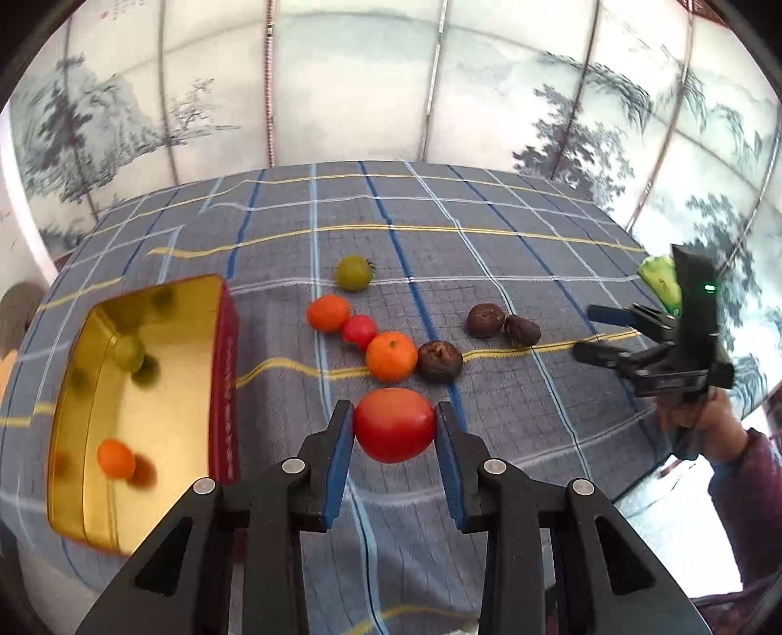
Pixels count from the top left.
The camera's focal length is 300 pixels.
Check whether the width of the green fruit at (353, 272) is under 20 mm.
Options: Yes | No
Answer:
No
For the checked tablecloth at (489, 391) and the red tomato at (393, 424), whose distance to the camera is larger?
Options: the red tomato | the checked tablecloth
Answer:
the checked tablecloth
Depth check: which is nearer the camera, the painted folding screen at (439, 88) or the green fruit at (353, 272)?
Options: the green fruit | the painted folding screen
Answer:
the green fruit
